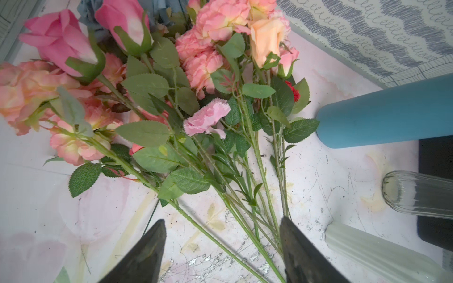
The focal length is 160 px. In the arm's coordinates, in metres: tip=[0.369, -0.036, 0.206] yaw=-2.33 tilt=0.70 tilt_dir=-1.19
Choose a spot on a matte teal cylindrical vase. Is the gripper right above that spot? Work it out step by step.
Matte teal cylindrical vase: at (408, 112)
Spot straight below the gripper: (190, 190)
Error right in the picture ≈ 0.294 m
Error up in the picture ≈ 0.103 m
Picture right, in the arm's axes = (cos(yaw), sin(yaw)) = (cos(-2.33), sin(-2.33)) = (-0.688, -0.725)
Picture up, in the arm's axes = (-sin(yaw), cos(yaw)) = (0.725, -0.688)
Move = error right × picture right + error up × picture up = 0.294 × (-0.688, -0.725) + 0.103 × (0.725, -0.688) = (-0.128, -0.284) m
New position = tip + move = (0.369, -0.036) + (-0.128, -0.284) = (0.241, -0.320) m
Length of the move = √((-0.128)² + (-0.284)²) = 0.312 m
Lined up (within 0.02 m)? 0.312 ≥ 0.02, so no
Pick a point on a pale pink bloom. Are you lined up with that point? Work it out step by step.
Pale pink bloom: at (57, 36)
Spot straight below the gripper: (190, 190)
Error right in the picture ≈ -0.129 m
Error up in the picture ≈ 0.138 m
Picture right, in the arm's axes = (cos(yaw), sin(yaw)) = (cos(-2.33), sin(-2.33)) = (-0.688, -0.725)
Picture up, in the arm's axes = (-sin(yaw), cos(yaw)) = (0.725, -0.688)
Move = error right × picture right + error up × picture up = -0.129 × (-0.688, -0.725) + 0.138 × (0.725, -0.688) = (0.189, -0.001) m
New position = tip + move = (0.369, -0.036) + (0.189, -0.001) = (0.558, -0.037) m
Length of the move = √(0.189² + (-0.001)²) = 0.189 m
Lined up (within 0.02 m)? 0.189 ≥ 0.02, so no
